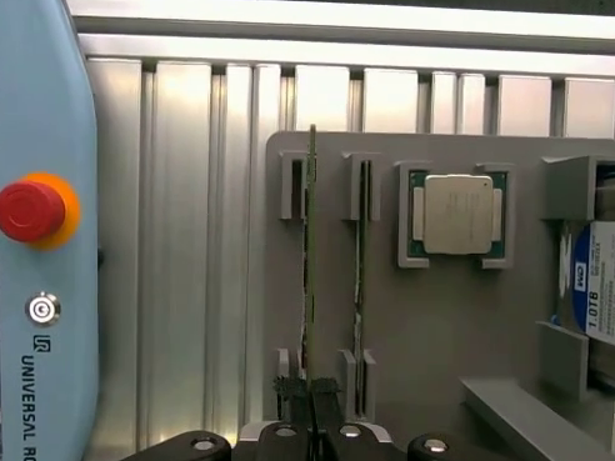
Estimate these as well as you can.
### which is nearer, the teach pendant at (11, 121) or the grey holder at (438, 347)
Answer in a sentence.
Comparing how far the teach pendant at (11, 121) and the grey holder at (438, 347) are from the camera, the nearer is the teach pendant.

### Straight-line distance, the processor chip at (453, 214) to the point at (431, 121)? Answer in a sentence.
The distance of the processor chip at (453, 214) from the point at (431, 121) is about 5.9 centimeters.

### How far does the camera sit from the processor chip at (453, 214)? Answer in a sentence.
In this image, the depth of the processor chip at (453, 214) is roughly 27.2 centimeters.

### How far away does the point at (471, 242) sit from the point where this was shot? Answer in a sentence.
The camera is separated from the point at (471, 242) by 27.3 centimeters.

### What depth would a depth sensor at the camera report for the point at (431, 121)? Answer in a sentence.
The estimated depth of the point at (431, 121) from the camera is 29.2 centimeters.

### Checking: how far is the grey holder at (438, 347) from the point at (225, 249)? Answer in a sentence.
From the grey holder at (438, 347) to the point at (225, 249) it is 13.6 centimeters.

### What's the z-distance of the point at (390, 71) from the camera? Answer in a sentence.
The distance from the camera to the point at (390, 71) comes out to 29.0 centimeters.

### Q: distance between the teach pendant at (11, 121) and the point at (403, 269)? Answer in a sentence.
The teach pendant at (11, 121) and the point at (403, 269) are 21.9 centimeters apart.

